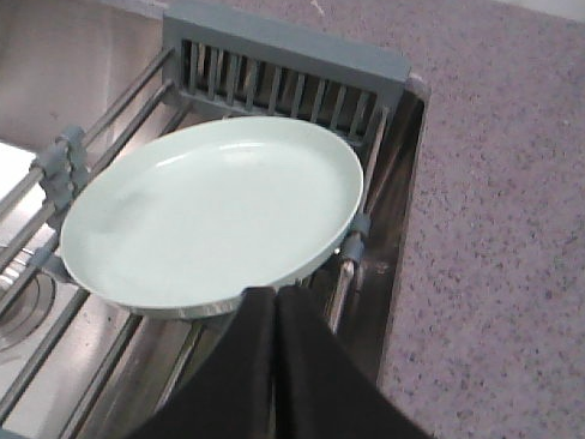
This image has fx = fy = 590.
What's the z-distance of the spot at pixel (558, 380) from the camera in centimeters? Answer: Maybe 27.1 centimeters.
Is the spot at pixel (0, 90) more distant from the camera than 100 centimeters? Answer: no
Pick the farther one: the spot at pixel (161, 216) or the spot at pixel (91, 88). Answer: Looks like the spot at pixel (91, 88).
